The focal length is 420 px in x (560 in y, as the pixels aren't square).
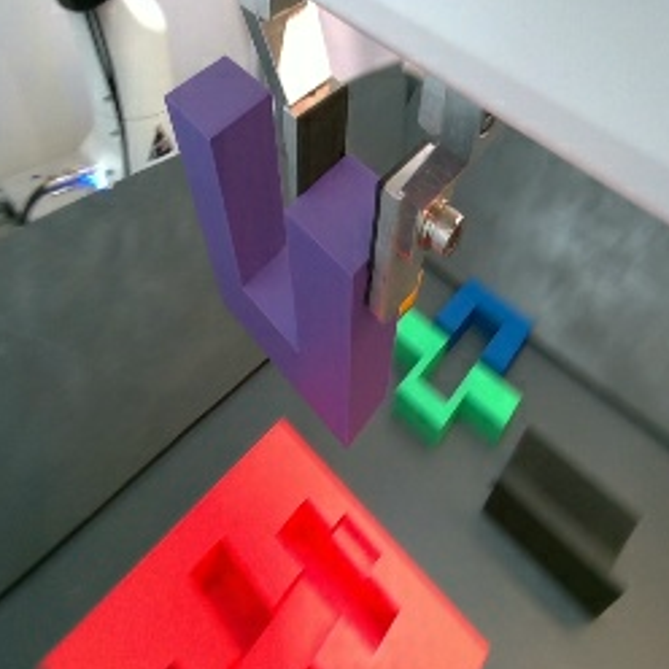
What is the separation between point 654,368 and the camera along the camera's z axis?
1.757 ft

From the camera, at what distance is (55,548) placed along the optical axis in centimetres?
37.8

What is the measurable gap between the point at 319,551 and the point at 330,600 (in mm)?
33

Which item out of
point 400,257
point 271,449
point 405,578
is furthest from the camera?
point 271,449

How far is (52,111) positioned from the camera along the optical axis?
780 millimetres

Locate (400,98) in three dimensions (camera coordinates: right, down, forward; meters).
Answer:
(0.110, -0.296, 0.709)

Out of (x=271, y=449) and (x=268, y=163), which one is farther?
(x=271, y=449)

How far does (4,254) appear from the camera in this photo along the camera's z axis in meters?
0.359

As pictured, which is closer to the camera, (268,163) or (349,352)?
(349,352)

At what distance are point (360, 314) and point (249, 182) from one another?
70mm

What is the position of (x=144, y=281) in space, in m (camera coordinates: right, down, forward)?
(-0.198, -0.041, 0.434)

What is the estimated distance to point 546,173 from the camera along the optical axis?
2.001 feet

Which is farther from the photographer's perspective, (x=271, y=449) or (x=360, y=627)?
(x=271, y=449)

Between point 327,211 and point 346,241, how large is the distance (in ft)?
0.040

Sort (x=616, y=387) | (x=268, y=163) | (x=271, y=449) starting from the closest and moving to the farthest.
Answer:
(x=268, y=163) < (x=271, y=449) < (x=616, y=387)

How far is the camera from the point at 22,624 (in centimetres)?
34.2

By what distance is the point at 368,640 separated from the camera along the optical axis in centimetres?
35.5

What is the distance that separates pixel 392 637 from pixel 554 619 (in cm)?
17.9

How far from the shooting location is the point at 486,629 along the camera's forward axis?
1.250 ft

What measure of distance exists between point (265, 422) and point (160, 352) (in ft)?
0.420

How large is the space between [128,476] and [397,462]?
28.3cm

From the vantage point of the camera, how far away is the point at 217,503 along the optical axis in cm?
36.2

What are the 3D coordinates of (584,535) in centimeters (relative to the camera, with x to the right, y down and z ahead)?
(25.7, 15.6, 43.6)
